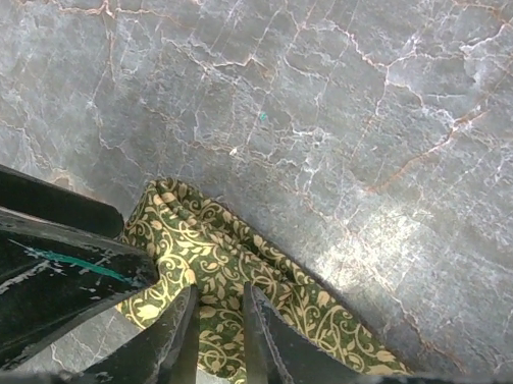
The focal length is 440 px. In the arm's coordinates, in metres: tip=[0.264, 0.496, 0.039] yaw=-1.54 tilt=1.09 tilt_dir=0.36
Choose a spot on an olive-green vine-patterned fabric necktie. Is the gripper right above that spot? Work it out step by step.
Olive-green vine-patterned fabric necktie: at (210, 254)
Going straight down, the gripper lands at: (224, 295)
Gap right in the image ~ -0.005 m
Gap up in the image ~ 0.014 m
Image right, in the arm's axes = (cos(yaw), sin(yaw)) = (cos(-1.54), sin(-1.54)) = (0.031, -1.000)
Image up, in the arm's axes = (-sin(yaw), cos(yaw)) = (1.000, 0.031)
Move = gap right * image right + gap up * image up = -0.005 * (0.031, -1.000) + 0.014 * (1.000, 0.031) = (0.014, 0.005) m
Goal = tip + move = (0.264, 0.496) + (0.014, 0.005) = (0.278, 0.501) m
Distance to move = sqrt(0.014**2 + 0.005**2) = 0.015 m
Lined up (within 0.02 m)? 0.015 < 0.02, so yes
